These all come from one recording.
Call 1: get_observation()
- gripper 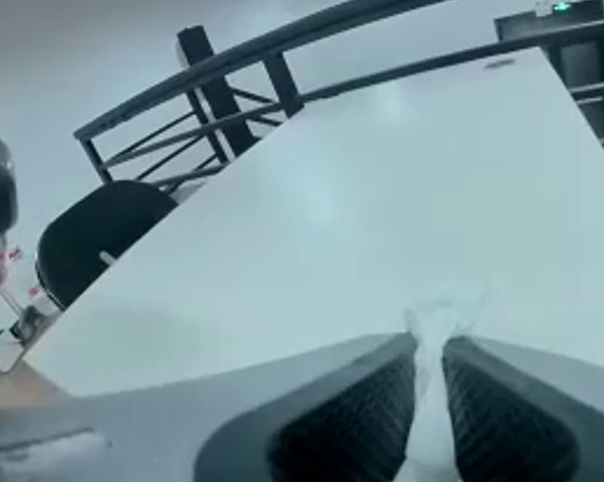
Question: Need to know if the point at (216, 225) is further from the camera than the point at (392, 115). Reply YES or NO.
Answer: NO.

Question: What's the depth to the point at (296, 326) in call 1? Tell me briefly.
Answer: Roughly 27 cm.

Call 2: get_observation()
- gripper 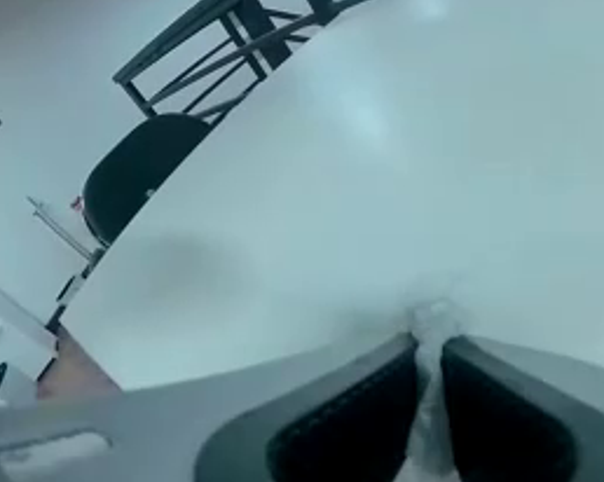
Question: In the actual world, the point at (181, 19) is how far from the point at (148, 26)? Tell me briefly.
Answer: They're about 251 cm apart.

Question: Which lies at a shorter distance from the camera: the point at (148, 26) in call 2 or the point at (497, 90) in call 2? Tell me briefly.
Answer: It looks like the point at (497, 90) in call 2 is nearer.

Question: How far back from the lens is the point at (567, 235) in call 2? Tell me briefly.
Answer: It's roughly 12 cm from the lens.

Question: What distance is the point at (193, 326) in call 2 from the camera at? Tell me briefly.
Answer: About 25 cm.

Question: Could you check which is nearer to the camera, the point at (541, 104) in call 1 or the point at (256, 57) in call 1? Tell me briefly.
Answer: It looks like the point at (541, 104) in call 1 is nearer.

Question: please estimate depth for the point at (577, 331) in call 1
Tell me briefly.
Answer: 15 cm or so.

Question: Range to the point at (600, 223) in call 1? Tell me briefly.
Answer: Somewhere near 18 cm.

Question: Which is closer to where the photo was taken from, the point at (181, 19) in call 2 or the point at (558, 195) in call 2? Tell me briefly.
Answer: The point at (558, 195) in call 2, it seems.

